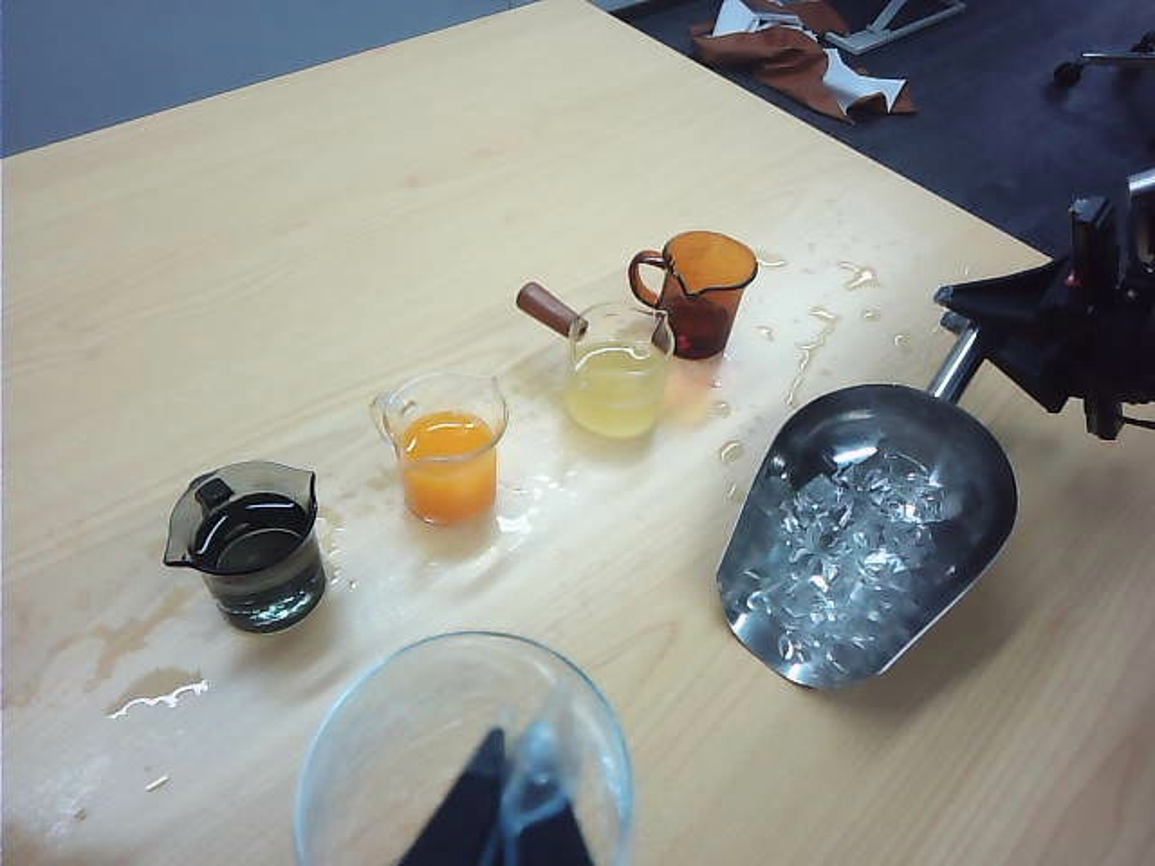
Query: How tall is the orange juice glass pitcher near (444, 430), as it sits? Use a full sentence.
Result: As it sits, the orange juice glass pitcher near (444, 430) is 5.0 centimetres tall.
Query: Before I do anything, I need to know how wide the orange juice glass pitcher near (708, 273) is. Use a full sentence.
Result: The breadth of the orange juice glass pitcher near (708, 273) is about 6.6 centimetres.
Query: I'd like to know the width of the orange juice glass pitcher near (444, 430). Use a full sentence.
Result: To fit around the orange juice glass pitcher near (444, 430), the fingers should spread 6.2 centimetres.
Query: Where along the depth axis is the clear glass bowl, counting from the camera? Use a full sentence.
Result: From the lens, the clear glass bowl is about 35.6 centimetres away.
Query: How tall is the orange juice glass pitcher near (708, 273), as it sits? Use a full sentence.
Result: In this pose, the height of the orange juice glass pitcher near (708, 273) is 6.1 centimetres.
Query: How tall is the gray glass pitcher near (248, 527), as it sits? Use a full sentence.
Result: In this pose, the height of the gray glass pitcher near (248, 527) is 6.0 centimetres.
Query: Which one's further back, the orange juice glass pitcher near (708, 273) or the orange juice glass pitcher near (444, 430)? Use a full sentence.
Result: Of the orange juice glass pitcher near (708, 273) and the orange juice glass pitcher near (444, 430), the one with the larger depth is the orange juice glass pitcher near (708, 273).
